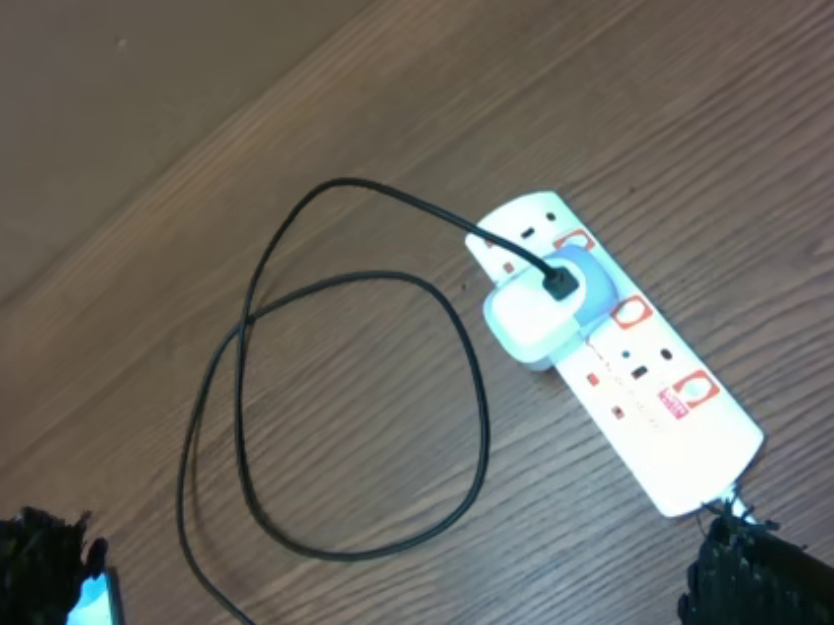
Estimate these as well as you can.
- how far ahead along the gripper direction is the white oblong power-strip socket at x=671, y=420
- 20.8 cm
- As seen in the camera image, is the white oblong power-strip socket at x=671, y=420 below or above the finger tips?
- above
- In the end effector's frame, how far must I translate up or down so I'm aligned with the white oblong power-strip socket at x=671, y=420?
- 11.8 cm down
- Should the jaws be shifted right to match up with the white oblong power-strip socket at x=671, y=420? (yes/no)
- yes
